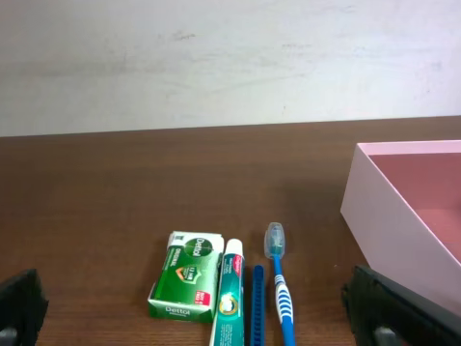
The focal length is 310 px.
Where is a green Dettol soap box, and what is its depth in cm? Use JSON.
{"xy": [184, 289], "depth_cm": 26.7}
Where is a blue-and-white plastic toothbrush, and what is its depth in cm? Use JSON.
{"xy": [275, 235], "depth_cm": 32.5}
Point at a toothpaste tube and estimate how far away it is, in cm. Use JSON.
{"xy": [228, 331], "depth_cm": 24.7}
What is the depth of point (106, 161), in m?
0.533
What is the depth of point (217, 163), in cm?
50.8
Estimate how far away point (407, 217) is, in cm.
24.9
